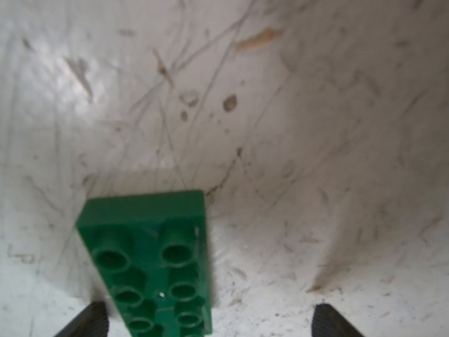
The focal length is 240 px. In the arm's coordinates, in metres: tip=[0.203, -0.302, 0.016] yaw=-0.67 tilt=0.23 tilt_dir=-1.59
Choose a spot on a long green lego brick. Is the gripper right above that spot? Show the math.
Long green lego brick: at (143, 234)
Going straight down, the gripper lands at: (209, 315)
Gap right in the image ≈ -0.018 m
Gap up in the image ≈ 0.050 m
Image right, in the arm's axes = (cos(yaw), sin(yaw)) = (cos(-0.67), sin(-0.67)) = (0.784, -0.621)
Image up, in the arm's axes = (-sin(yaw), cos(yaw)) = (0.621, 0.784)
Move = gap right · image right + gap up · image up = -0.018 · (0.784, -0.621) + 0.050 · (0.621, 0.784) = (0.017, 0.050) m
New position = tip + move = (0.203, -0.302) + (0.017, 0.050) = (0.220, -0.252) m
Distance to move = √(0.017² + 0.050²) = 0.053 m
Lined up (within 0.02 m)? 0.053 ≥ 0.02, so no
